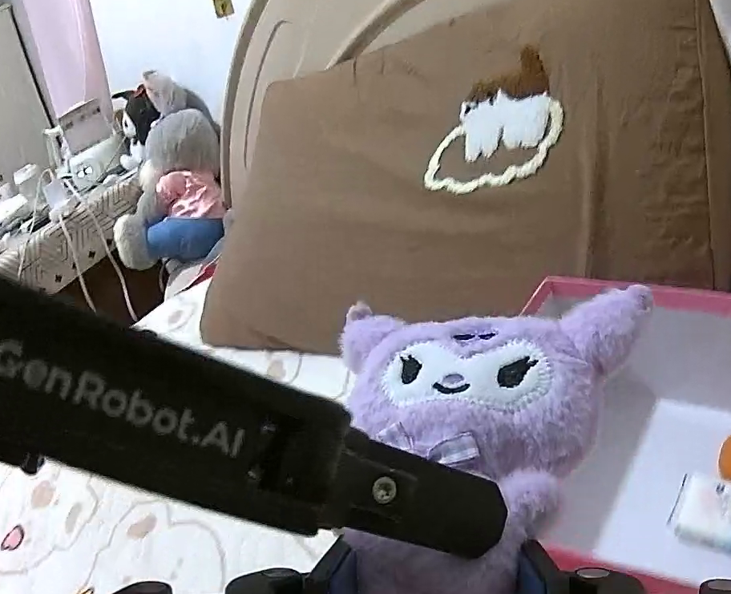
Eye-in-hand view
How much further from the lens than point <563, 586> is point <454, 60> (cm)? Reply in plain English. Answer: Approximately 45.5 cm.
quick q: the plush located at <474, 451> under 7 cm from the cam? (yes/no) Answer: No.
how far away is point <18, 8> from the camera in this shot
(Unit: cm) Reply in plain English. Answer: About 234.3 cm.
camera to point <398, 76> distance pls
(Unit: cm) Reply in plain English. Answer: Point <398, 76> sits about 62.2 cm away.
